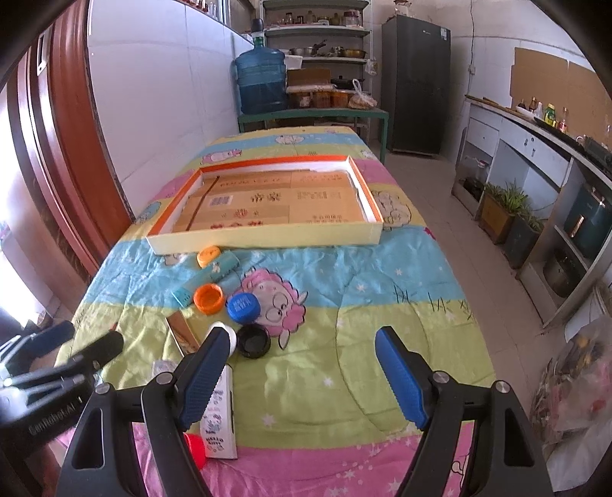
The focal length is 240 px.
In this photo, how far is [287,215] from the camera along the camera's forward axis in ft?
1.050

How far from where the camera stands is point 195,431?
13.5 centimetres

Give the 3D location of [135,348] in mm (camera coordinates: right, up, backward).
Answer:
(-170, -82, -184)

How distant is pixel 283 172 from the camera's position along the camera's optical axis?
42.5cm

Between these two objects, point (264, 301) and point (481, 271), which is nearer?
point (264, 301)

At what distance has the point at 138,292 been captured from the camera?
234 mm

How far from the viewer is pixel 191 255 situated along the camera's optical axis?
274 mm

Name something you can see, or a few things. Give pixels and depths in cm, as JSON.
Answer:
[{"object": "bright cartoon-print cloth", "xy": [383, 306], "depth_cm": 21.3}, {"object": "teal tube", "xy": [220, 270], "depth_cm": 24.4}, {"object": "orange cap", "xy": [209, 255], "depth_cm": 25.7}, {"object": "black lid", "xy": [253, 341], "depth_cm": 18.5}, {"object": "orange lid", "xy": [209, 298], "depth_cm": 22.4}, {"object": "shallow orange-rimmed box tray", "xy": [264, 237], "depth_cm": 26.4}]

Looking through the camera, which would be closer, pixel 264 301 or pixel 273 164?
pixel 264 301

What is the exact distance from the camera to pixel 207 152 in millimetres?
604

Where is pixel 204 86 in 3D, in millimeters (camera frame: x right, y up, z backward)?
(-355, 651, -600)

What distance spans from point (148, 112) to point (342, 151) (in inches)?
18.78

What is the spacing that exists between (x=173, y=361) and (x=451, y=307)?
10.78 inches

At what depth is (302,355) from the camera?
0.601 feet

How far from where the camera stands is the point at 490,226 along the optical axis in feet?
3.393

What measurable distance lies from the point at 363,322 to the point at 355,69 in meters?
2.608

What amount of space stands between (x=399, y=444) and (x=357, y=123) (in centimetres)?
237.8

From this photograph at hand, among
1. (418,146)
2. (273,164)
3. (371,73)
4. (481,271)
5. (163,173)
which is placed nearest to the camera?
(273,164)
